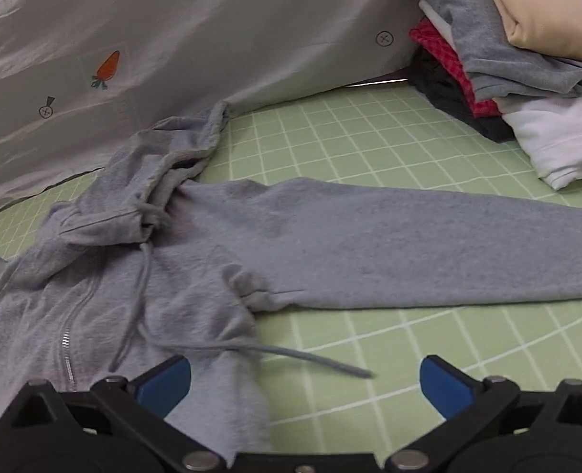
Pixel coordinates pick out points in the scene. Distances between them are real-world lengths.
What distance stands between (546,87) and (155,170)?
1.471 feet

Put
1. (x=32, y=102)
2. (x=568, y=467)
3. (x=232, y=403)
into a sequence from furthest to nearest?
(x=32, y=102) → (x=232, y=403) → (x=568, y=467)

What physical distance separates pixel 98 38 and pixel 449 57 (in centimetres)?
50.9

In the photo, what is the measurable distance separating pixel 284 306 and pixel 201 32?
417 millimetres

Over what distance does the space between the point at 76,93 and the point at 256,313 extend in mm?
487

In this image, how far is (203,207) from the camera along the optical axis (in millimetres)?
357

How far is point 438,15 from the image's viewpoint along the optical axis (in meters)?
0.41

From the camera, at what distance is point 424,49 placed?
0.49m

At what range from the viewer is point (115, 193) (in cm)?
40.8

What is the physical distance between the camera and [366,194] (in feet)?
1.13

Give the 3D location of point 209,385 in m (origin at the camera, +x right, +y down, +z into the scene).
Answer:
(-0.052, 0.092, 0.205)

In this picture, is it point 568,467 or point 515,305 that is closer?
point 568,467

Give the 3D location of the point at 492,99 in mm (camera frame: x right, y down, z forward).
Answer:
(260, -187, 390)

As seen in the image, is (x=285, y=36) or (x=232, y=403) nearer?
(x=232, y=403)

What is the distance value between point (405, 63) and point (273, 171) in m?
0.33

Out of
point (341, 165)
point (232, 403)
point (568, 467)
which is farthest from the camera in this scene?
point (341, 165)

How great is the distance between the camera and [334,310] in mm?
259

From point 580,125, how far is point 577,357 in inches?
10.56

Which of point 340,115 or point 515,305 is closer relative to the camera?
point 515,305

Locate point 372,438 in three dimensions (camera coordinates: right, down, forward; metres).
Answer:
(0.048, 0.120, 0.185)

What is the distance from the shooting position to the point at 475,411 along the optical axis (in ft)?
0.22

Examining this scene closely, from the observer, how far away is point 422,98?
516 millimetres

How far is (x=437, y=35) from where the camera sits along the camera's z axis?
1.464ft
